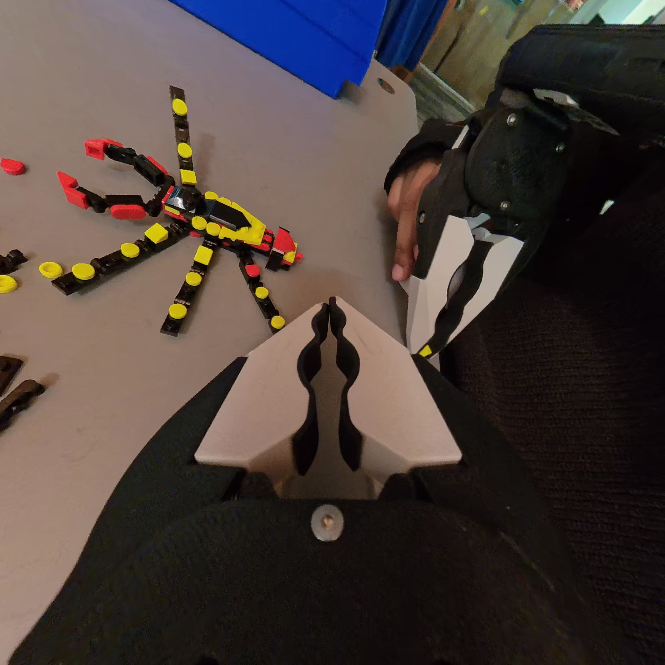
### Can you tell how far point column 221, row 429 is from the camera?
It's 2.8 inches away.

### how far point column 449, row 26 from point column 273, row 626
I get 182.8 inches.

### Is point column 111, row 471 at less than 2.8 inches from the camera?
no

### What's the z-distance of point column 449, row 26 from the camera?
Somewhere near 118.4 inches.

### Report the depth value at point column 221, row 335.
About 6.4 inches from the camera.

